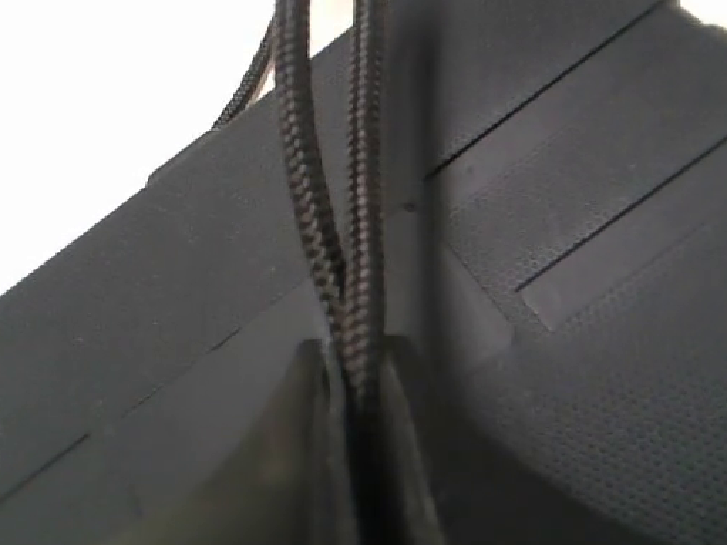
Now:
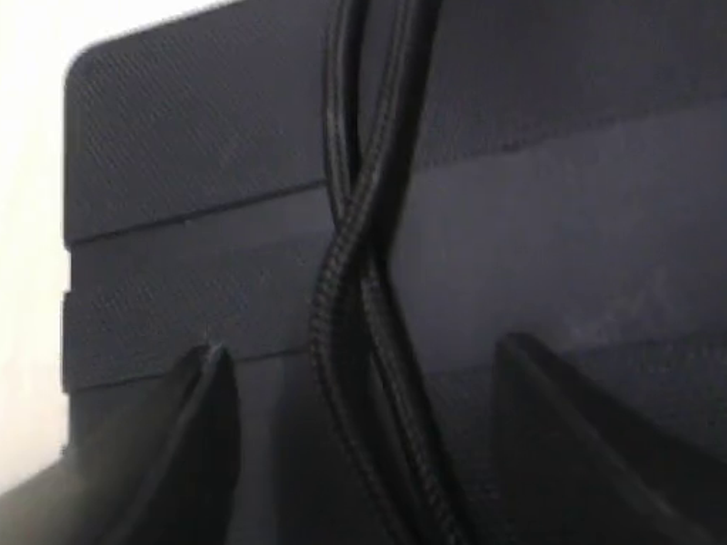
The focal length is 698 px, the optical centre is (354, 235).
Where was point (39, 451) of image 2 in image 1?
out of view
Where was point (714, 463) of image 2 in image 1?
on the gripper
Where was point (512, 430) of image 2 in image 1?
on the gripper
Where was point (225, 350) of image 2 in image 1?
on the gripper
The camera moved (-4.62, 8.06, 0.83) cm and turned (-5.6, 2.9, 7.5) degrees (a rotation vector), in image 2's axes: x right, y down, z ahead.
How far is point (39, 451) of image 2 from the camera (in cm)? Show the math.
Same point in image 1: out of view, so can't triangulate
Depth by eye ≈ 25.1 cm
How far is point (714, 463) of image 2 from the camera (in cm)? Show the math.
Same point in image 1: it moves with the camera, so can't triangulate
Depth by eye ≈ 7.5 cm
